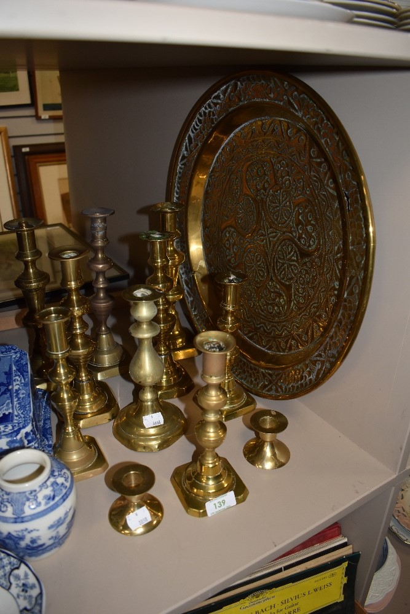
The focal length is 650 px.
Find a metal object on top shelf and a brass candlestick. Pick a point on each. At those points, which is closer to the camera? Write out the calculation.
Metal object on top shelf: pixel (275, 227), depth ≈ 83.9 cm
Brass candlestick: pixel (209, 436), depth ≈ 72.5 cm
Comparison: 72.5 < 83.9
Closer to the camera: brass candlestick
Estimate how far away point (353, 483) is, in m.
0.77
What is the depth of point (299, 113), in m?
0.75
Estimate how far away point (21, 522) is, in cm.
65.5
